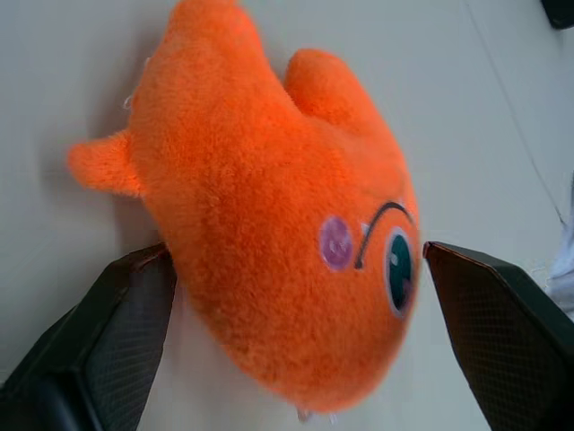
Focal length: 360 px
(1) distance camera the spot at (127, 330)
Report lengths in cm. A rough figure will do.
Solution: 7
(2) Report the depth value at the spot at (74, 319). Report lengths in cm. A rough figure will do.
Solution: 6
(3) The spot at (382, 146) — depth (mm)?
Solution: 117
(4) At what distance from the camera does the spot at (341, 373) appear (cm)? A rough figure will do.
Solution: 8
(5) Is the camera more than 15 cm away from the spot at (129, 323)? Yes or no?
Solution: No
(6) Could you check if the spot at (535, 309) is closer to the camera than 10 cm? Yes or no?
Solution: Yes
